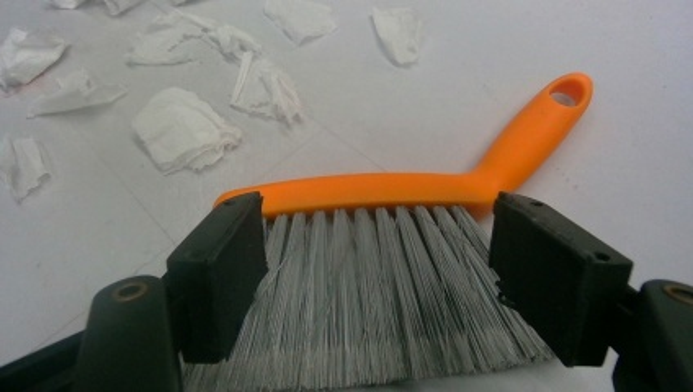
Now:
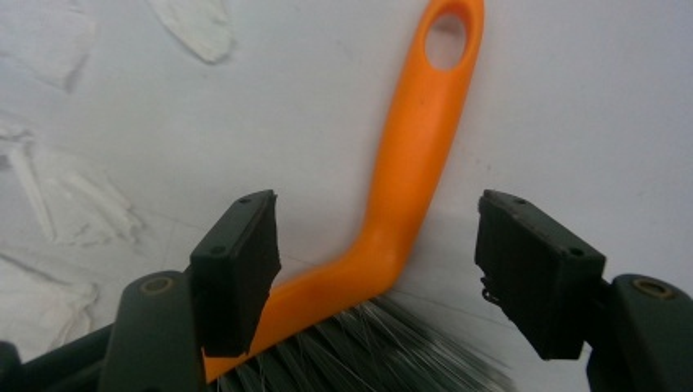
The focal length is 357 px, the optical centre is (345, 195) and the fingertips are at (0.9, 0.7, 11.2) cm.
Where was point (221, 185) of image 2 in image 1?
[369, 122]
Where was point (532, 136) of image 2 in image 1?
[613, 180]
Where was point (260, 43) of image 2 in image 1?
[433, 68]
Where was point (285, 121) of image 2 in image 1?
[432, 108]
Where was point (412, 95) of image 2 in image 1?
[536, 109]
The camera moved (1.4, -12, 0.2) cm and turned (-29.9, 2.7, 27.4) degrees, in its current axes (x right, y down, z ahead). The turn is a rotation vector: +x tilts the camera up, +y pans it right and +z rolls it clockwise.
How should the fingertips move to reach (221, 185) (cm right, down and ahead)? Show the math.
Match in image 1: (369, 122)
Lens distortion: small
With the camera's turn undone = (369, 122) rotated by (29.9, -2.7, -27.4) degrees = (256, -111)
Shift in y = -111 - 185 = -296 px
Pixels from centre = -111 - 195 = -306 px
Depth = (focal length · move down - pixels from centre · move ahead) / shift = (357 · (-12) - (-306) · 0.2) / (-296) = (-4284 - (-61.2)) / (-296) = -4222.8 / (-296) = 14.3 cm
Right of the camera = (x - centre x) · depth / focal length = (221 - 345) · 14.3 / 357 = -5.0 cm
Down from the camera = (y - centre y) · depth / focal length = (185 - 195) · 14.3 / 357 = -0.4 cm
From the fingertips = (right, down, depth) - fingertips = (-5.0, -0.4, 14.3) - (0.9, 0.7, 11.2) = (-5.9, -1.1, 3.1) cm
Between the fingers? no
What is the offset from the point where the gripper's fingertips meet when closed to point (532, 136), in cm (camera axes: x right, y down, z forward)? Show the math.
Match in image 1: (613, 180)
Lens distortion: small
With the camera's turn undone = (613, 180) rotated by (29.9, -2.7, -27.4) degrees = (565, -184)
Shift in y = -184 - 136 = -320 px
Pixels from centre = -184 - 195 = -379 px
Depth = (focal length · move down - pixels from centre · move ahead) / shift = (357 · (-12) - (-379) · 0.2) / (-320) = (-4284 - (-75.8)) / (-320) = -4208.2 / (-320) = 13.2 cm
Right of the camera = (x - centre x) · depth / focal length = (532 - 345) · 13.2 / 357 = 6.9 cm
Down from the camera = (y - centre y) · depth / focal length = (136 - 195) · 13.2 / 357 = -2.2 cm
From the fingertips = (right, down, depth) - fingertips = (6.9, -2.2, 13.2) - (0.9, 0.7, 11.2) = (6.0, -2.9, 2.0) cm
Between the fingers? no
